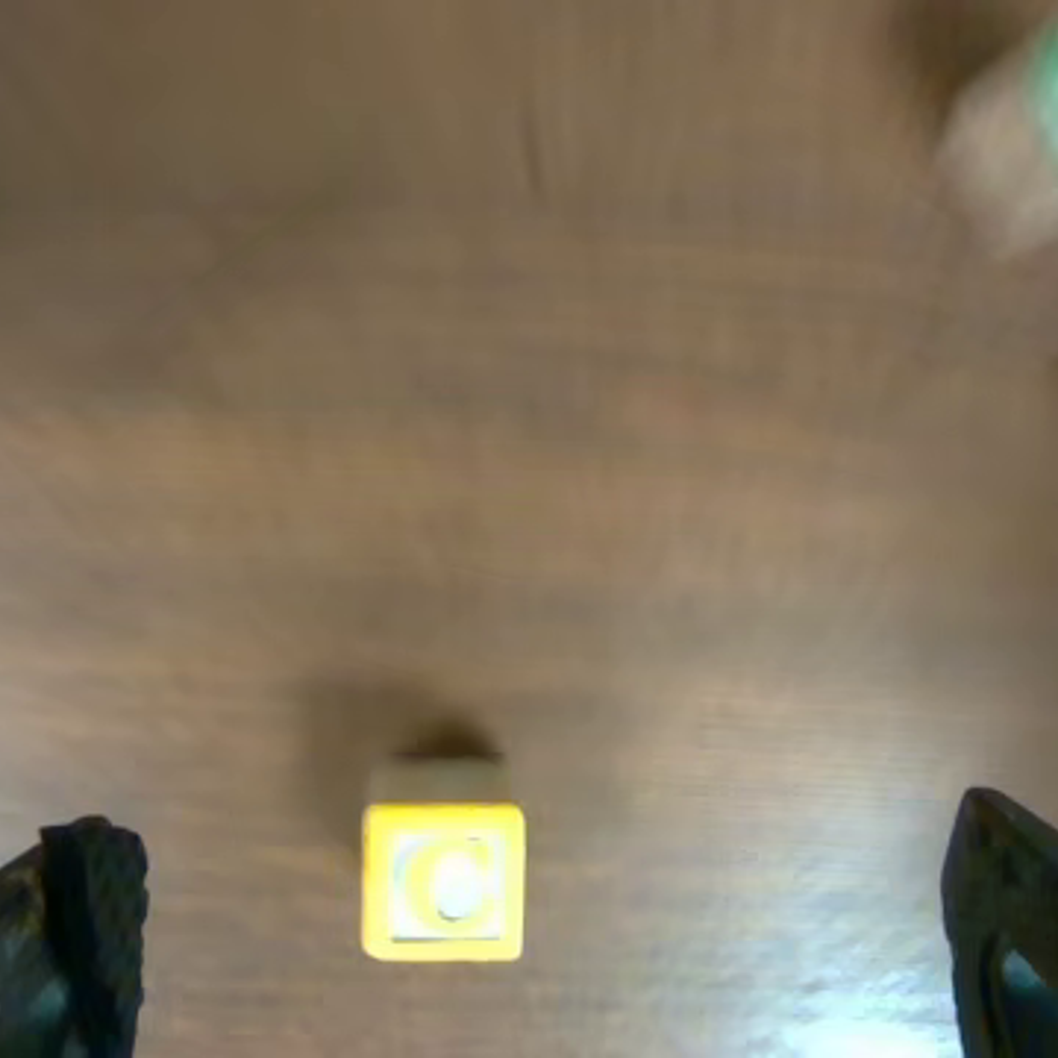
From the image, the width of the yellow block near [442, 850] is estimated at 29 mm.
